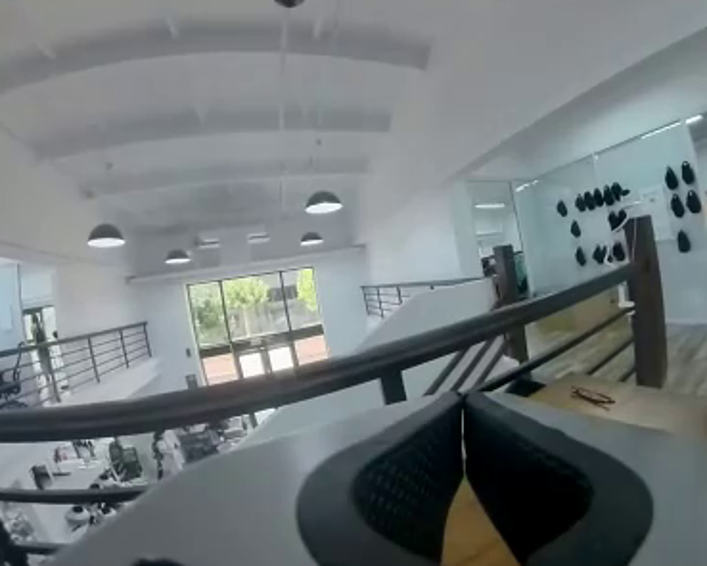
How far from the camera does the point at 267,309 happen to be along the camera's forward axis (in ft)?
20.97

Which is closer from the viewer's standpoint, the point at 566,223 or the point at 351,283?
the point at 566,223

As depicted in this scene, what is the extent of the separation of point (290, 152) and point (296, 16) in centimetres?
267.0

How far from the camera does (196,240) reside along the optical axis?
6009 mm

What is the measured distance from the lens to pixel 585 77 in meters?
1.19

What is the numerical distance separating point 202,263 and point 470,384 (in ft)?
18.51

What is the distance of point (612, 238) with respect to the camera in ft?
8.79

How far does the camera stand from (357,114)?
4226mm

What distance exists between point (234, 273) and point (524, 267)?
18.245 ft

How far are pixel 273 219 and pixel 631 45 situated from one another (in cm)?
623.7

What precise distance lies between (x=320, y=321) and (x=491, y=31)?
6.03 meters

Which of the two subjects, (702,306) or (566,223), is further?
(566,223)

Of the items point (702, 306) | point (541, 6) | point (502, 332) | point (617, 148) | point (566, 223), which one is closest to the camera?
point (502, 332)

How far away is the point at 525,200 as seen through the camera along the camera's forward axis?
3802 mm

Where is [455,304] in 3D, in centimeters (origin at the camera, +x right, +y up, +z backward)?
(87.5, -19.9, -244.1)

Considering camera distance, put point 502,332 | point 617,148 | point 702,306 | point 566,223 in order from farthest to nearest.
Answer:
point 566,223 > point 617,148 > point 702,306 > point 502,332

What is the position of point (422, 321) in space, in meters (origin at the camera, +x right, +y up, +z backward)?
(0.559, -0.328, -2.375)

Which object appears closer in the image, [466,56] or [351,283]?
[466,56]

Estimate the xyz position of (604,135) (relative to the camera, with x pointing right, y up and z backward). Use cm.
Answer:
(272.7, 169.9, -217.2)

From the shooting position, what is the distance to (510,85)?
1829mm

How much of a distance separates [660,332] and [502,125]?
207.4 centimetres

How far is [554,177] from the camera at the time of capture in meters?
3.38

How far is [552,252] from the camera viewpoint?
3.68 metres
